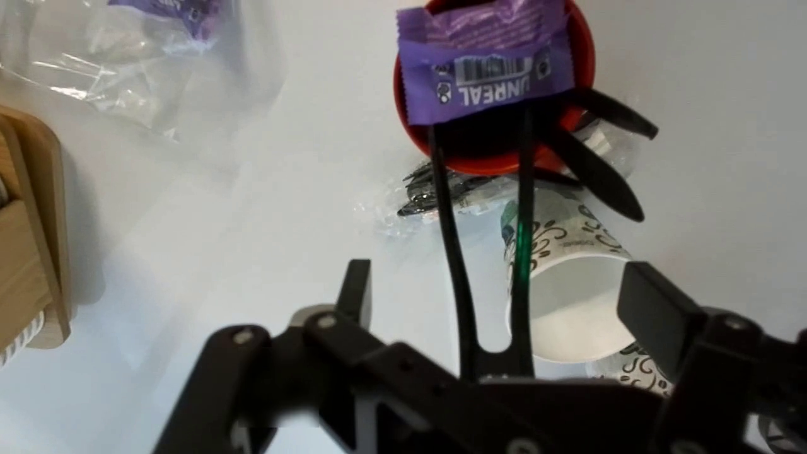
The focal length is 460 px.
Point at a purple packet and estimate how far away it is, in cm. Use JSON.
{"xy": [486, 52], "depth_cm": 18.6}
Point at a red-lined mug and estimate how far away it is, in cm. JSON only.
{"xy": [497, 164], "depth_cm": 22.7}
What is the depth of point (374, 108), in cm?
31.8
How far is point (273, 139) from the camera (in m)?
0.332
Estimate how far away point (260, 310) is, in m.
0.427
